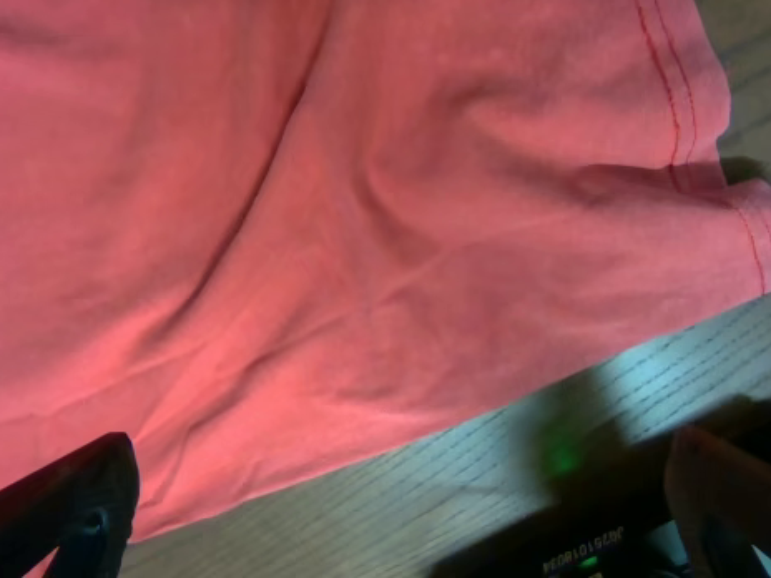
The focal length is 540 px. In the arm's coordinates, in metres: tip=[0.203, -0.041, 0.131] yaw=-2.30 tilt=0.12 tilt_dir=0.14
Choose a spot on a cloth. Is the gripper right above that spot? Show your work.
Cloth: pixel (281, 211)
Going straight down, the gripper lands at: (430, 242)
Offset right in the image ≈ -0.065 m
Offset up in the image ≈ 0.011 m
Image right, in the arm's axes = (cos(yaw), sin(yaw)) = (cos(-2.30), sin(-2.30)) = (-0.666, -0.746)
Image up, in the arm's axes = (-sin(yaw), cos(yaw)) = (0.746, -0.666)
Move = offset right × image right + offset up × image up = -0.065 × (-0.666, -0.746) + 0.011 × (0.746, -0.666) = (0.051, 0.041) m
Target = tip + move = (0.203, -0.041) + (0.051, 0.041) = (0.254, 0.000) m
Length of the move = √(0.051² + 0.041²) = 0.065 m
Lined up (within 0.02 m)? 0.065 ≥ 0.02, so no
